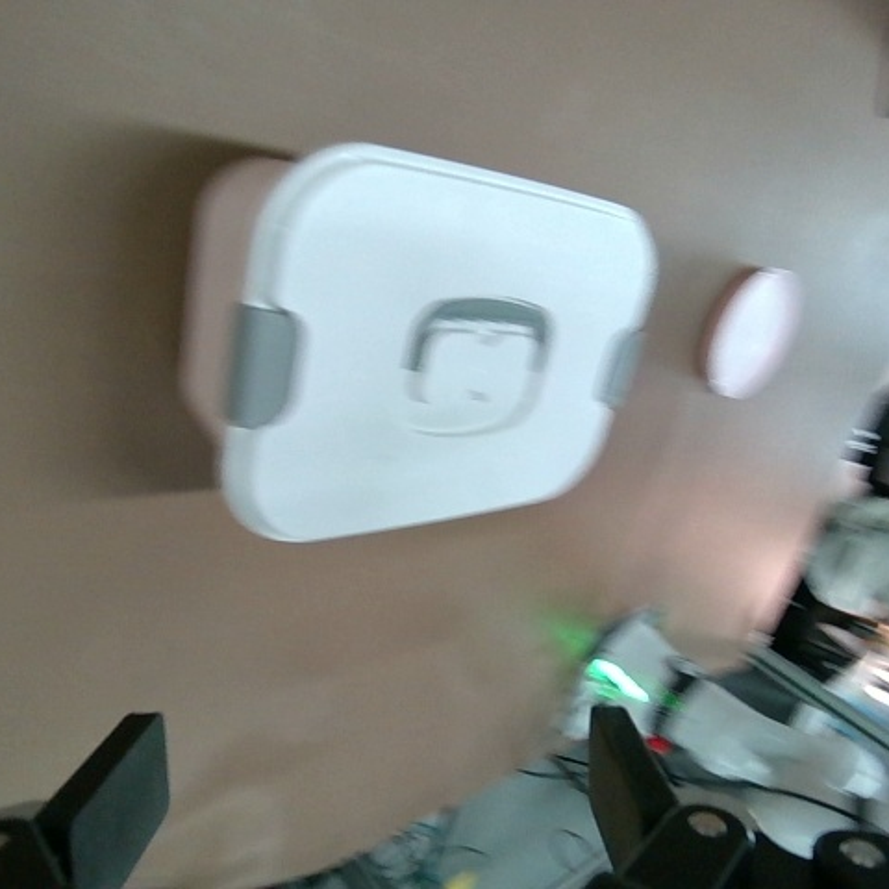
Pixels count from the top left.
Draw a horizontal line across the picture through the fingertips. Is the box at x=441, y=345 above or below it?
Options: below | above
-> above
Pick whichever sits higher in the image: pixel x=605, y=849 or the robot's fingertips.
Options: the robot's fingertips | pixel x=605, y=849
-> the robot's fingertips
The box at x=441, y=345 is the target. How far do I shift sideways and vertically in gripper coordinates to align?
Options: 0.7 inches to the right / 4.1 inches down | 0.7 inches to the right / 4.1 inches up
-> 0.7 inches to the right / 4.1 inches up
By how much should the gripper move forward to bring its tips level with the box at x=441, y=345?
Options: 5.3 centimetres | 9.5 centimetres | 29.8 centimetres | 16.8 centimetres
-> 29.8 centimetres
